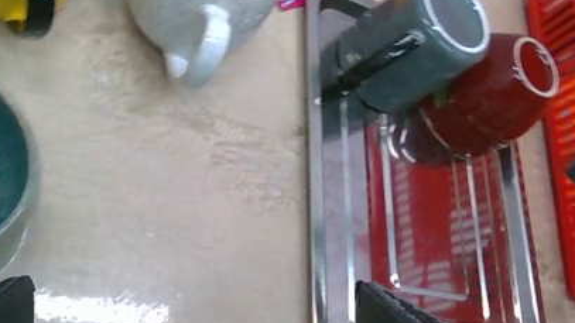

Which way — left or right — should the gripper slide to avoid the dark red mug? Left
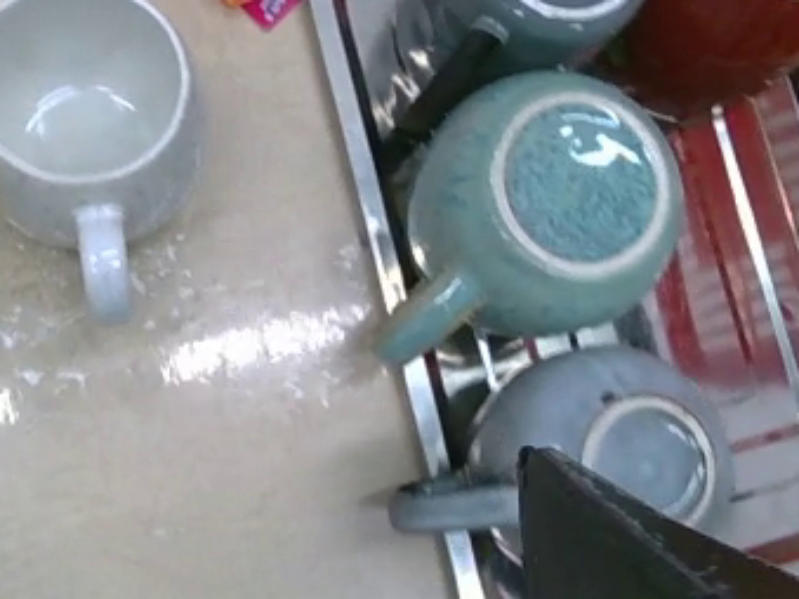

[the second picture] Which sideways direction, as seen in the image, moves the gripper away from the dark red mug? Left
